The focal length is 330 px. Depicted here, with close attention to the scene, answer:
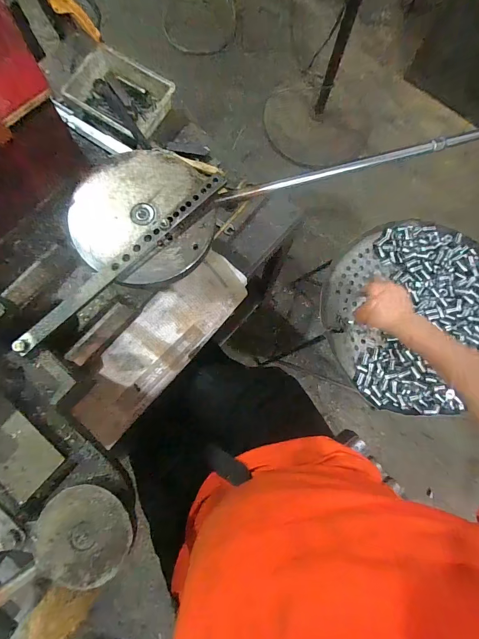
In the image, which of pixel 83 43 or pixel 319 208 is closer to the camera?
pixel 83 43

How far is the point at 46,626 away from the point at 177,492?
97.7 cm

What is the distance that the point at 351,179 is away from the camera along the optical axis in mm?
1433

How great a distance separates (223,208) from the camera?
0.581 metres

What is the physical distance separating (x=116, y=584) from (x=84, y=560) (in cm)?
114.8

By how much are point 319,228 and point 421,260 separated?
3.024 feet

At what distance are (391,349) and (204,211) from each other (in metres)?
0.451

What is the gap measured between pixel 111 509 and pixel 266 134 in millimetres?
1573

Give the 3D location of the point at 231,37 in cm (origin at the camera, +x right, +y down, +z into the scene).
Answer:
(-3.6, -125.8, 145.8)

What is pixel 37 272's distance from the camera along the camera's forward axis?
442 millimetres

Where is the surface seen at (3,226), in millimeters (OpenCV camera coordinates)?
(-406, -159, 562)

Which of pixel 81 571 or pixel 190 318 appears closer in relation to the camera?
pixel 81 571

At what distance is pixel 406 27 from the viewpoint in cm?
158.1

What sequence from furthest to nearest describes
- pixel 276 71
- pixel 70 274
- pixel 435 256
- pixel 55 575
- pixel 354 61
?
pixel 354 61, pixel 276 71, pixel 435 256, pixel 70 274, pixel 55 575

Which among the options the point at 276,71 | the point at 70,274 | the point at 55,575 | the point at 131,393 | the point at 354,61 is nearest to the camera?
the point at 55,575

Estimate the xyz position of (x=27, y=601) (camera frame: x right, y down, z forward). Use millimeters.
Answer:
(-350, 464, 538)

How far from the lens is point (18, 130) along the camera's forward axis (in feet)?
1.438

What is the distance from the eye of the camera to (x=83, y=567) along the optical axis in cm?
33.9

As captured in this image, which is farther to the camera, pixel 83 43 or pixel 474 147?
pixel 474 147

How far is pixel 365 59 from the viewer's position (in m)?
1.736

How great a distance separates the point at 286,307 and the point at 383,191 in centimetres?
73.0

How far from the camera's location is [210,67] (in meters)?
1.581

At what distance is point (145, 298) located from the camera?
1.502ft
